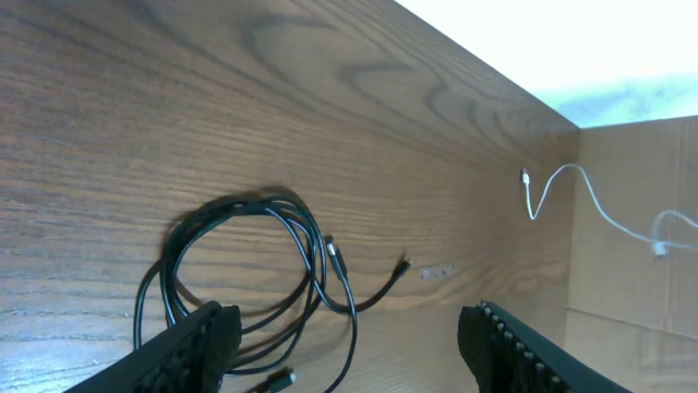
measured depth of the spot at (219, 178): 28 cm
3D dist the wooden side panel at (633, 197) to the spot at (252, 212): 79 cm
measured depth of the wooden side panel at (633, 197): 72 cm
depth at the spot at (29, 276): 20 cm
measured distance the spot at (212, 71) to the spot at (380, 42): 19 cm
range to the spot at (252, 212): 29 cm
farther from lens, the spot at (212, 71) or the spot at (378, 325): the spot at (378, 325)
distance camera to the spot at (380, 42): 39 cm
